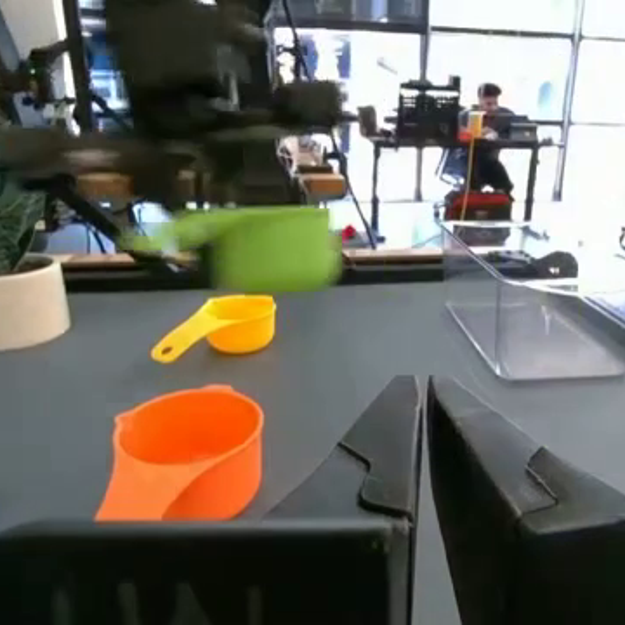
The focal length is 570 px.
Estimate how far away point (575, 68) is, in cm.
443.6
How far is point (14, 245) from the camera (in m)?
0.579
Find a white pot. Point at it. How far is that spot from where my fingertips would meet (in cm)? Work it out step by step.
Where the fingertips would meet: pixel (437, 411), depth: about 10.9 cm
White pot: pixel (11, 315), depth: about 57.0 cm
Forward = object depth - fingertip depth = 57.0 - 10.9 = 46.1 cm
Right of the fingertips: about -38.7 cm
Down from the fingertips: about -1.9 cm
Distance = sqrt(forward^2 + right^2 + down^2) = sqrt(46.1^2 + (-38.7)^2 + (-1.9)^2) = 60.2 cm
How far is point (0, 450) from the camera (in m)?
0.419
